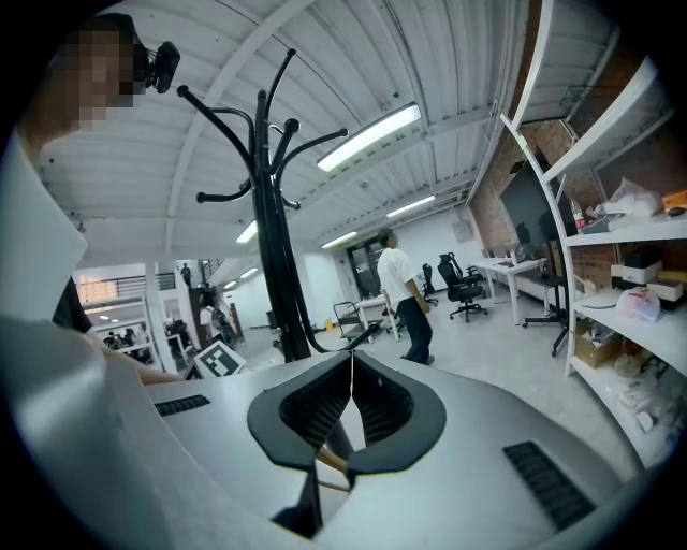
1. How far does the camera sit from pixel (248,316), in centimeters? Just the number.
438.7
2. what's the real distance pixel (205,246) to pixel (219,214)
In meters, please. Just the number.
1.379
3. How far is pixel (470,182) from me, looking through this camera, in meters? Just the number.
3.248
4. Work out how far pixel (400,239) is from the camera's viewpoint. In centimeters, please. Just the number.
493.2
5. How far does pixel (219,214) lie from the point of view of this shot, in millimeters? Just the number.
2275
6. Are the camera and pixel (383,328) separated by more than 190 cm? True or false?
true
